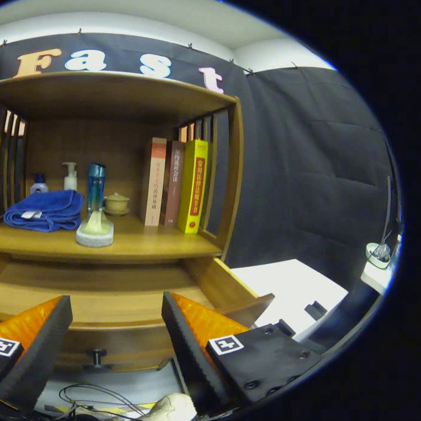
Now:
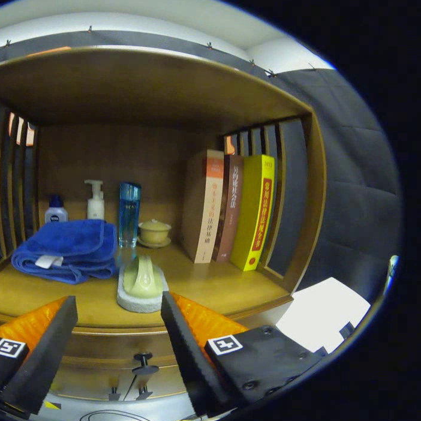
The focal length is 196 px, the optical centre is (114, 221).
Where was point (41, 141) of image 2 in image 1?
[30, 132]
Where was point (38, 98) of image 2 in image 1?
[30, 102]
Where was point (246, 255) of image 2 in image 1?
[185, 219]
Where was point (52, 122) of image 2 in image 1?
[39, 117]
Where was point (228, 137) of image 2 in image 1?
[182, 128]
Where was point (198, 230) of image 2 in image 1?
[146, 198]
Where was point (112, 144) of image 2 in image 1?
[85, 135]
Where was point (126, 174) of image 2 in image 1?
[94, 157]
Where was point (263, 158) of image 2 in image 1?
[197, 141]
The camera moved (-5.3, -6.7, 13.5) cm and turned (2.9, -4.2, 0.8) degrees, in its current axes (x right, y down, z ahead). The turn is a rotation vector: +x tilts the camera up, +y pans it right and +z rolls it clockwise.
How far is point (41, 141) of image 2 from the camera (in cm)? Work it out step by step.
Match in image 1: (30, 132)
Lens distortion: too large to triangulate
Depth ≈ 48.7 cm
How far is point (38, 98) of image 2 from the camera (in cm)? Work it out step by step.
Match in image 1: (30, 102)
Lens distortion: too large to triangulate
Depth ≈ 27.6 cm
